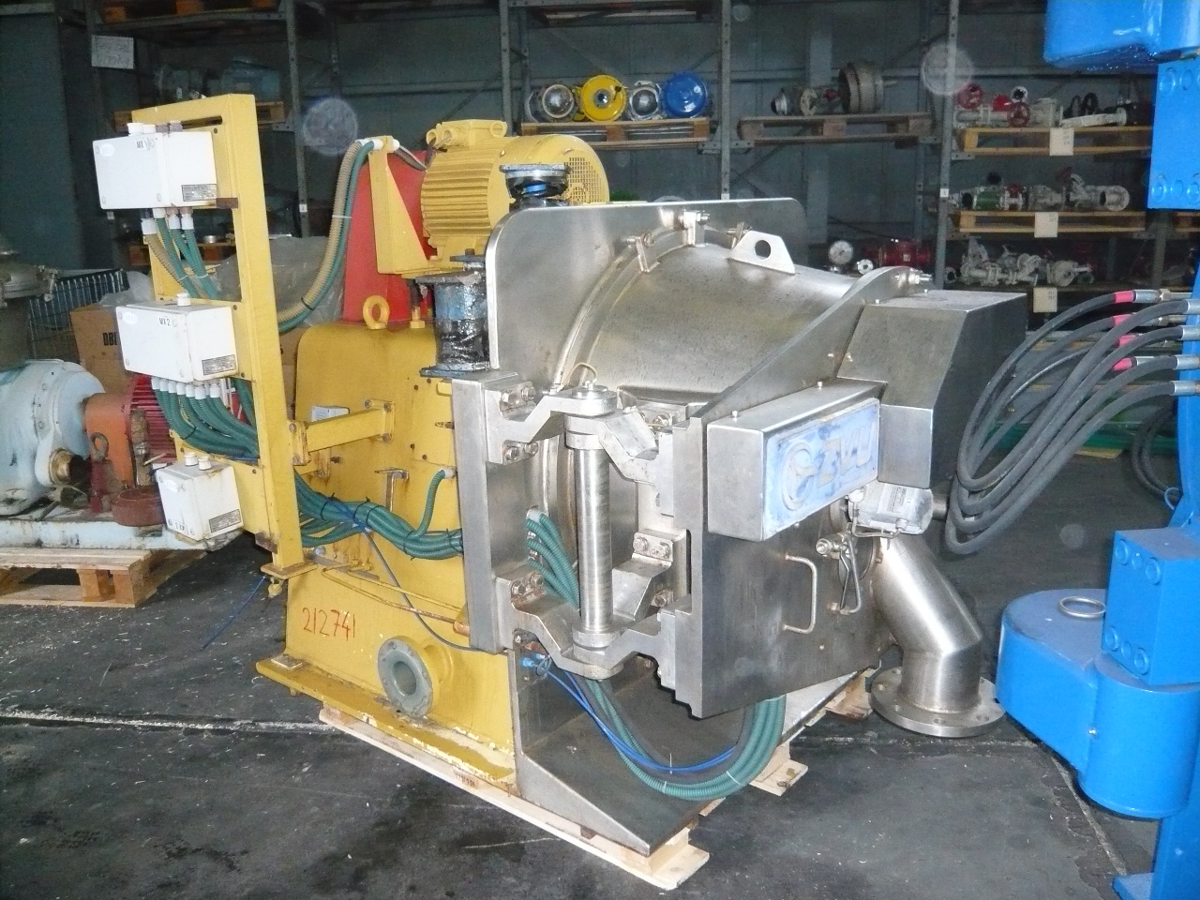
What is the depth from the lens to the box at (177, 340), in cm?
216.9
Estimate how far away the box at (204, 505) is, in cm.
224.4
